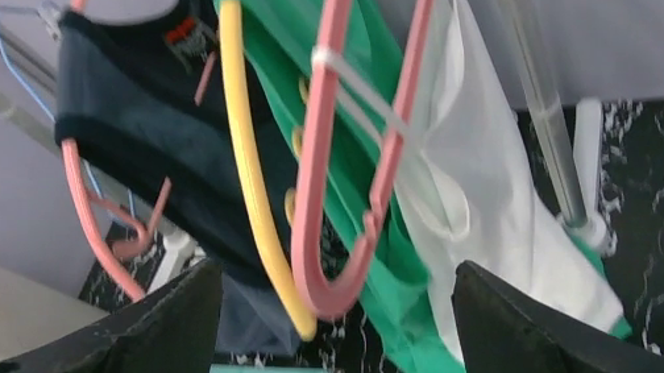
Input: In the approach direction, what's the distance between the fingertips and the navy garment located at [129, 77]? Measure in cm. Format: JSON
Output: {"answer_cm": 22.3}
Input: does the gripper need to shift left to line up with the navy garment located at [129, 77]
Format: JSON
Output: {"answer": true}
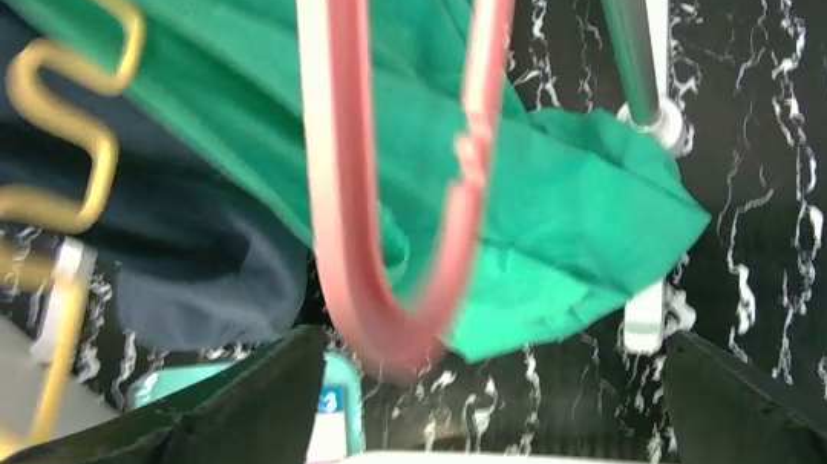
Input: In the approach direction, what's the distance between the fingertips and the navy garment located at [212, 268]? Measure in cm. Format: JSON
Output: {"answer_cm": 15.8}
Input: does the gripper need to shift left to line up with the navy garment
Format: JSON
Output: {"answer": true}
